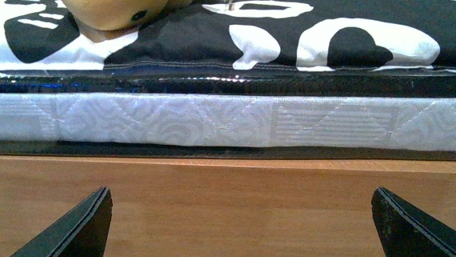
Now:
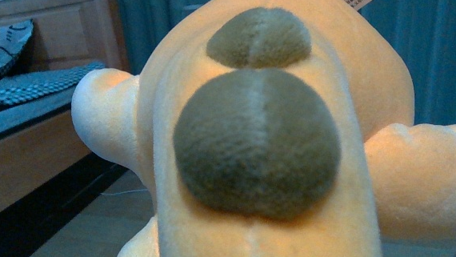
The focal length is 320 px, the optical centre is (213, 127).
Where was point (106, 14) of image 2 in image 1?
out of view
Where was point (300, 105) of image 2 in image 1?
moved
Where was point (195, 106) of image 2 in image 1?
moved
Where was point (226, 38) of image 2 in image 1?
moved
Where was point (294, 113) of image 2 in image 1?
moved
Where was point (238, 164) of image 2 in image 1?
moved
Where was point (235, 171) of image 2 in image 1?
moved
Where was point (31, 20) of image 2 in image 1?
out of view
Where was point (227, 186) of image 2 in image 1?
moved
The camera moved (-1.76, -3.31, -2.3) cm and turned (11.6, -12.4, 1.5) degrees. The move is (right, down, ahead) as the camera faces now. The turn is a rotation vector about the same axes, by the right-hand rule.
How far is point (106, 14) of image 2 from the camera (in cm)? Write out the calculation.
Same point in image 1: out of view, so can't triangulate
Depth by eye: about 117.2 cm
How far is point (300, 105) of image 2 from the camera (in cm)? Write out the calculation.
Same point in image 1: it moved, so can't triangulate
Depth by eye: about 7.0 cm
